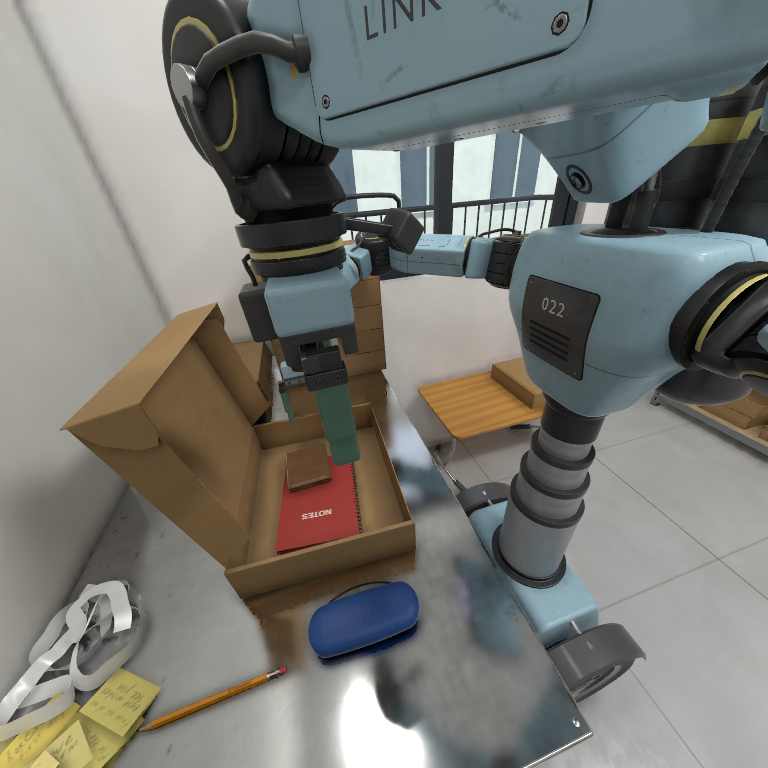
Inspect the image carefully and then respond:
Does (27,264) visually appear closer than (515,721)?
No

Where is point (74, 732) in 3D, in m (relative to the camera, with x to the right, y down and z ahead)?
(-0.367, 0.414, 0.361)

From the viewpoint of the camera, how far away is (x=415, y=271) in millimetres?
736

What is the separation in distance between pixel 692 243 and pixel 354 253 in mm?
577

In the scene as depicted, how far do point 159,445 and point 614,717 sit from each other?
1.342 metres

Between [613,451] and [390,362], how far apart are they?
52.29 inches

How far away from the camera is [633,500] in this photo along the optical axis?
1.404m

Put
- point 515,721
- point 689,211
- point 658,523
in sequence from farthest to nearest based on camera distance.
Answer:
point 658,523, point 689,211, point 515,721

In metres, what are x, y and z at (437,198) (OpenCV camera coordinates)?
(0.209, -0.726, 1.191)

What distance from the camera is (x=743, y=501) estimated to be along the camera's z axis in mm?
1362

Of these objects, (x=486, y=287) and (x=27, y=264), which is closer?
(x=27, y=264)

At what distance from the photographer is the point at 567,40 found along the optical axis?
0.267 feet

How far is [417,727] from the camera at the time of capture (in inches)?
14.04

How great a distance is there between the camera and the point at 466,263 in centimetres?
67.7

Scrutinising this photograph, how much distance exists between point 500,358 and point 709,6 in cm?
162.4

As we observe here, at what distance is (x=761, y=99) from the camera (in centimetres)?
35.3

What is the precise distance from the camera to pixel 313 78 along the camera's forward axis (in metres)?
0.121

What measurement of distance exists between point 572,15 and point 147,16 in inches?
47.69

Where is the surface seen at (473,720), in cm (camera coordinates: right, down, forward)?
(10.5, 39.6, 35.8)

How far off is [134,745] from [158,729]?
25 mm

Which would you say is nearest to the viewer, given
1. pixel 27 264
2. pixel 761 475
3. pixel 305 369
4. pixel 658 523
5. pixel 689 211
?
pixel 305 369

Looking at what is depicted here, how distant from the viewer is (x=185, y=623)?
1.517 feet

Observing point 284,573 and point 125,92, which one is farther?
point 125,92
